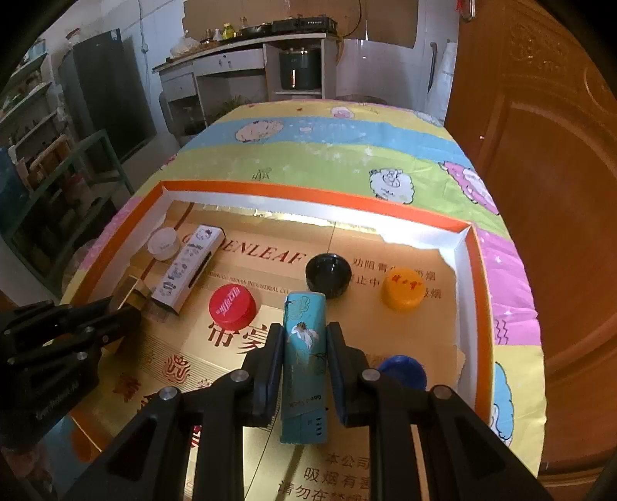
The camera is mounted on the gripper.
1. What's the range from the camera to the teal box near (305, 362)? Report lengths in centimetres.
10.6 cm.
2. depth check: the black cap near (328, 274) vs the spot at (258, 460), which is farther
The black cap near (328, 274).
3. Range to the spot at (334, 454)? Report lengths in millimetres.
95 mm.
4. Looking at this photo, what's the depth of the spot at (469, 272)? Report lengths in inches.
5.6 in.
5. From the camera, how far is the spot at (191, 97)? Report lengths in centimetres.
120.3 cm.
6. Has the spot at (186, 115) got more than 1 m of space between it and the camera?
Yes.
